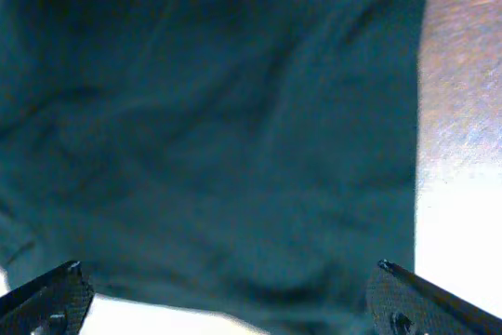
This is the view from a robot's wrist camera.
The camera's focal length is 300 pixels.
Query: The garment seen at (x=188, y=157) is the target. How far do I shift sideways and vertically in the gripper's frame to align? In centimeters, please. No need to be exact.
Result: Left 4 centimeters, down 4 centimeters
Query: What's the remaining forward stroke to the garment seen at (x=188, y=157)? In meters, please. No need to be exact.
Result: 0.19 meters
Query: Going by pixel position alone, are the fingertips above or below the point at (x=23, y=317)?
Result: Above
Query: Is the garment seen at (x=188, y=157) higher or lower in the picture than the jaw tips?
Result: Higher
